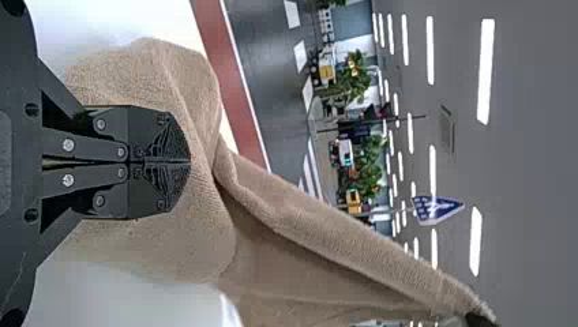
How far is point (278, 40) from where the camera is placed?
494.7cm

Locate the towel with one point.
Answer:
(205, 239)

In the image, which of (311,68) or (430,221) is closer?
(430,221)

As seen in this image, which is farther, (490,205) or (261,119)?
(490,205)

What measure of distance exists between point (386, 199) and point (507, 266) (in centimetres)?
929.5

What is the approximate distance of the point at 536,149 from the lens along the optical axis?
2844 mm

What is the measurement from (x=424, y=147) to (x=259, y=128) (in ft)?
17.895

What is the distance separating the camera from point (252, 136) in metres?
3.083

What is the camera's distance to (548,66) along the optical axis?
8.262 ft

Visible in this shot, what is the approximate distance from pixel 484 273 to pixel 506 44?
3349 millimetres

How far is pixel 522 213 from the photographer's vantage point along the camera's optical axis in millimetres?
3228

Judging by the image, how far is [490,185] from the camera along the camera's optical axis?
3944 millimetres

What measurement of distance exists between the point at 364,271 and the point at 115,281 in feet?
0.692

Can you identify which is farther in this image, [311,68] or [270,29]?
[311,68]

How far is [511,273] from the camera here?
365.4 centimetres

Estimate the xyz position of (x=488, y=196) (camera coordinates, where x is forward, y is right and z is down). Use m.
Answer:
(4.045, 2.757, 0.479)

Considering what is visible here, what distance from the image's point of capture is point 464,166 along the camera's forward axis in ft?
15.814

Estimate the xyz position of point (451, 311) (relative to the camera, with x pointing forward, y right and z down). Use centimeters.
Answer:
(23.7, 13.2, 12.1)
